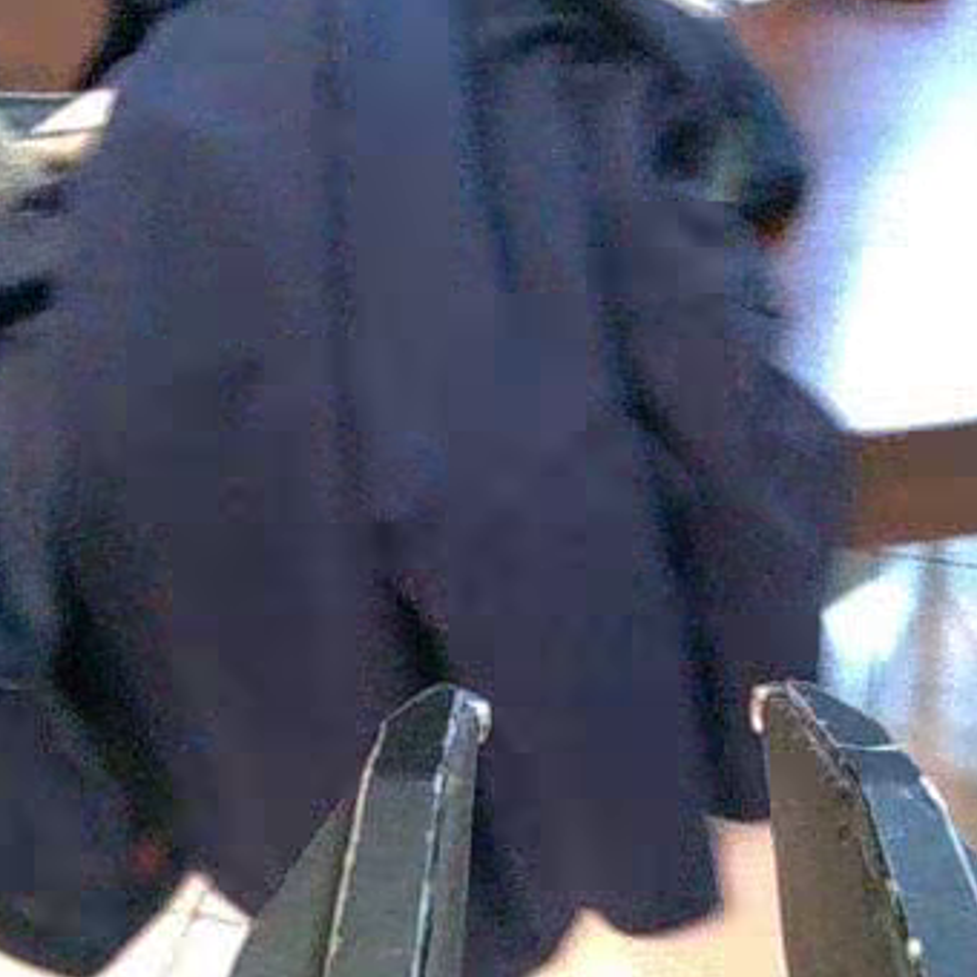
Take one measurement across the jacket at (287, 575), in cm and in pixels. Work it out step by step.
Actual size ≈ 36.3 cm
Opposite edges: (0, 945), (716, 24)
Size in the image = √((716 - 0)² + (945 - 24)²) = 1167 px
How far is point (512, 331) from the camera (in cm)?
28.7
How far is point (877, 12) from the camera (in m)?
0.56
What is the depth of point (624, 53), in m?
0.36
